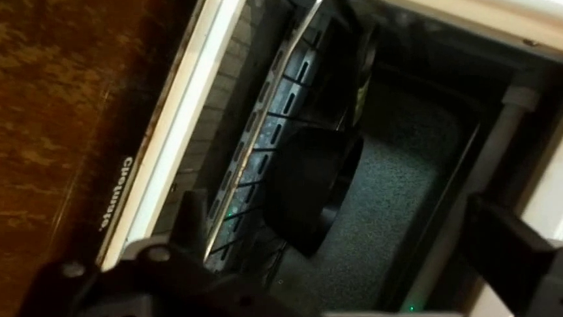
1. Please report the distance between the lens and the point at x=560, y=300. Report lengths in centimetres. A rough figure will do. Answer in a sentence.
The picture puts the point at x=560, y=300 at a depth of 10 centimetres.
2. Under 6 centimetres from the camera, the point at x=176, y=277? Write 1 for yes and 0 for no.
0
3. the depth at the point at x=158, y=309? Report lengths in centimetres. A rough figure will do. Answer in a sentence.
The point at x=158, y=309 lies at roughly 11 centimetres from the camera.
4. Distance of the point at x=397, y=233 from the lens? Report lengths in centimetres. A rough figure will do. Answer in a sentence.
The point at x=397, y=233 sits 43 centimetres from the camera.
